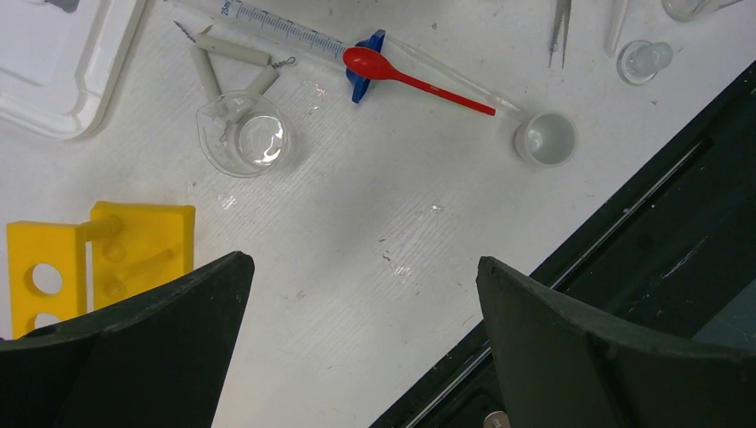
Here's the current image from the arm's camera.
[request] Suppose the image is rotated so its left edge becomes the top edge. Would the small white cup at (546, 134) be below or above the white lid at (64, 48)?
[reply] below
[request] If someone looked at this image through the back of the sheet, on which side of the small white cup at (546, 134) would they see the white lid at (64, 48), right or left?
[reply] right
